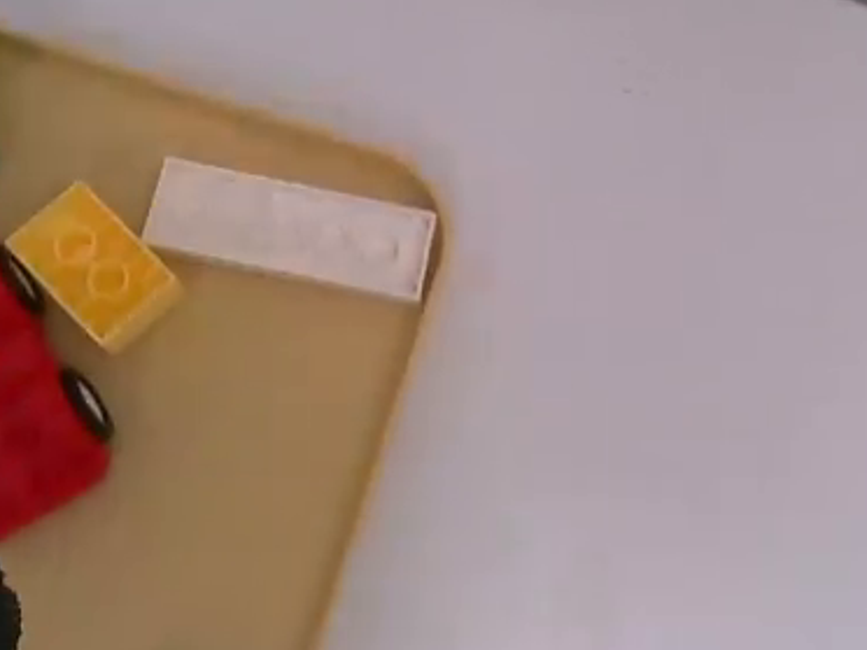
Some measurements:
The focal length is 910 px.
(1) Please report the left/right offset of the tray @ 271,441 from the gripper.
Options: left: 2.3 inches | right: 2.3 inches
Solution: left: 2.3 inches
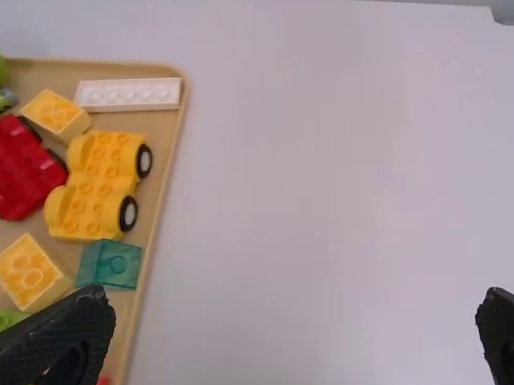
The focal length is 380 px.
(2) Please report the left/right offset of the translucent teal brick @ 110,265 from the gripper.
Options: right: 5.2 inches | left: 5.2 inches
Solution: left: 5.2 inches
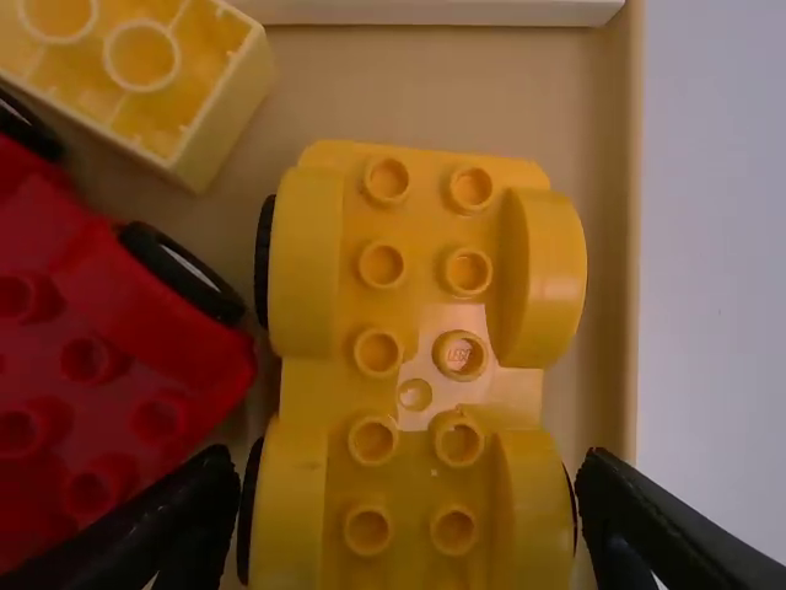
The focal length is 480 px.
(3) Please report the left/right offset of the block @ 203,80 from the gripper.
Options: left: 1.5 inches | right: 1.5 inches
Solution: left: 1.5 inches
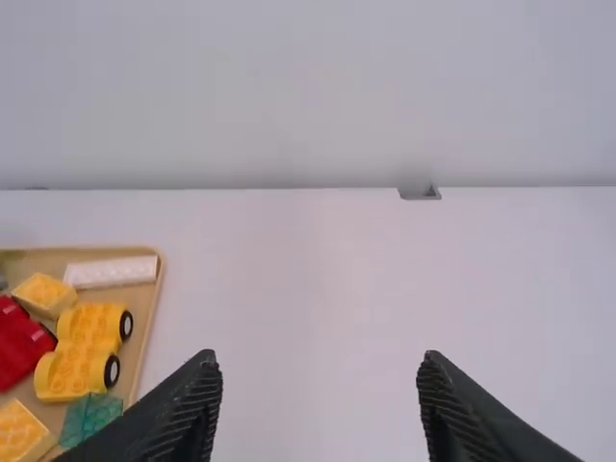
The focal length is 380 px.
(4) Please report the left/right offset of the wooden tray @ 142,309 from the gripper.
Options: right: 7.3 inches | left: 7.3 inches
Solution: left: 7.3 inches
